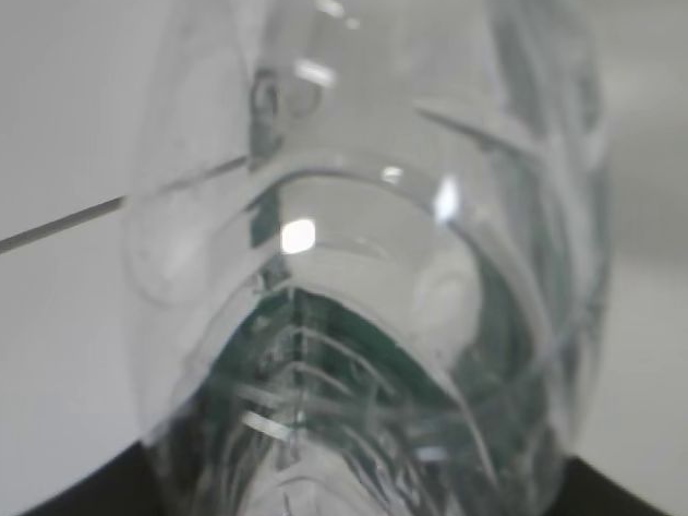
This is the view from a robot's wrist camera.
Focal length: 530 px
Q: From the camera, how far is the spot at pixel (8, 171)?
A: 335 mm
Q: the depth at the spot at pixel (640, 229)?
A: 224 mm
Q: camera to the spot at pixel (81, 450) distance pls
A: 393 mm
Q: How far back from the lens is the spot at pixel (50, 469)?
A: 383 mm
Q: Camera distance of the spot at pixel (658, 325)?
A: 236 mm
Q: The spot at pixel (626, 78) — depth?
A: 202 mm
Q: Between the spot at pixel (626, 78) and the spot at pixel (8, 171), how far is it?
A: 343 mm
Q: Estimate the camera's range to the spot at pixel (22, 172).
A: 339 mm
